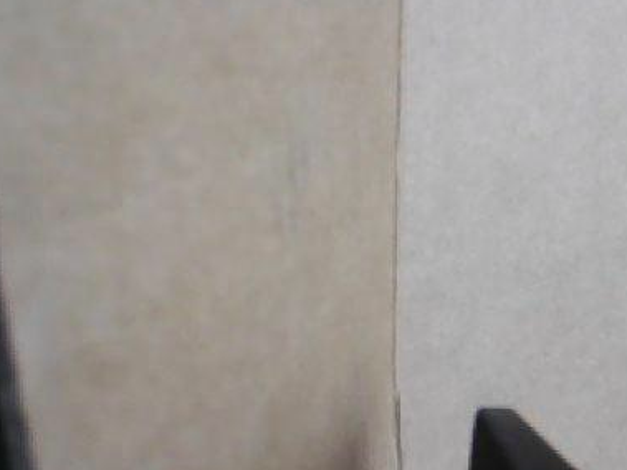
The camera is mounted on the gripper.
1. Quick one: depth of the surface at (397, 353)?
0.156 meters
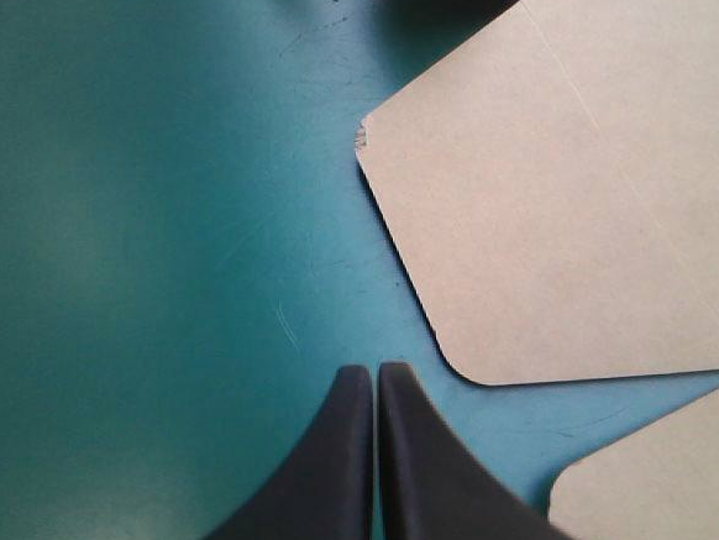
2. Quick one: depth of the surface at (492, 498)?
0.073 meters
